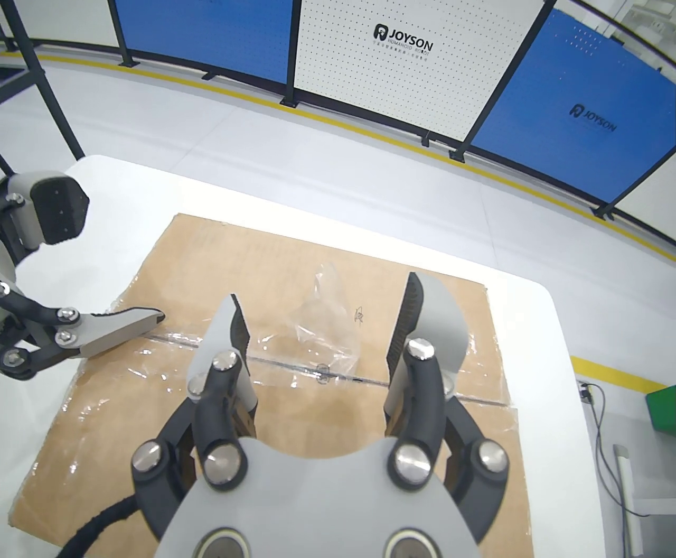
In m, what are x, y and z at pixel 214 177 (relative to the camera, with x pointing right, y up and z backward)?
(-0.665, 0.600, -1.422)

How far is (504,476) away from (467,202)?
2.060 metres

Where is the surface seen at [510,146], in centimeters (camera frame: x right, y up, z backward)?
(149.1, 114.9, -200.1)

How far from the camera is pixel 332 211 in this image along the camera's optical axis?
1451 millimetres

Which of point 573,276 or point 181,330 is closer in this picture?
point 181,330

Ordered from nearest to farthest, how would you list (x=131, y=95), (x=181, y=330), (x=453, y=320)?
(x=453, y=320) < (x=181, y=330) < (x=131, y=95)

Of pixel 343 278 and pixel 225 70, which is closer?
pixel 343 278

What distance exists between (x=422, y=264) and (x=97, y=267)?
52.8 centimetres

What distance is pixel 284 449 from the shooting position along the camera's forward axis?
156 millimetres

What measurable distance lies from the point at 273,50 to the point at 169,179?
6.953ft

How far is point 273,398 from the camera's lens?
0.171m

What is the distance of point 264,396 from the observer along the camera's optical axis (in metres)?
0.170

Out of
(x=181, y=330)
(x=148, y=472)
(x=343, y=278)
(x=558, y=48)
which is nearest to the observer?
(x=148, y=472)

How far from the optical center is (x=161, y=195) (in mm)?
459

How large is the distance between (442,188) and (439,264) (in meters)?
1.604

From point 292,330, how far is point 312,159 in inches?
68.14

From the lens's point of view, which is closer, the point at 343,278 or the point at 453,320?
the point at 453,320

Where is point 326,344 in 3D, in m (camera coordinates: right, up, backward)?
(-0.004, -0.048, -0.198)

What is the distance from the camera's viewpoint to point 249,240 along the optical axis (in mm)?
235

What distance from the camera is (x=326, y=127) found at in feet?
6.452

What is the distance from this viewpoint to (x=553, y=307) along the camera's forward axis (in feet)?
1.600

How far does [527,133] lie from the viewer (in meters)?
1.887

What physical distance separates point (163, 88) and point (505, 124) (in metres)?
2.703
